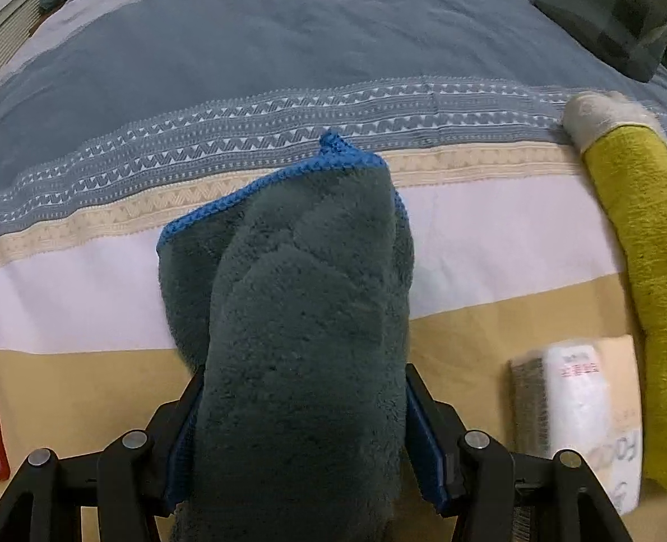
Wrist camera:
Which one is less deep in the scene, the spot at pixel (514, 79) or the tissue pack at (576, 411)?
1) the spot at pixel (514, 79)
2) the tissue pack at (576, 411)
2) the tissue pack at (576, 411)
Which one is less deep in the scene, the spot at pixel (559, 363) or the spot at pixel (194, 528)?
1) the spot at pixel (559, 363)
2) the spot at pixel (194, 528)
2) the spot at pixel (194, 528)
Which one is less deep in the scene, the spot at pixel (356, 98) or the spot at pixel (272, 230)?
1) the spot at pixel (272, 230)
2) the spot at pixel (356, 98)
1) the spot at pixel (272, 230)
Which one is less deep in the scene, the spot at pixel (189, 446) or the spot at pixel (168, 268)?
1) the spot at pixel (189, 446)
2) the spot at pixel (168, 268)
1) the spot at pixel (189, 446)
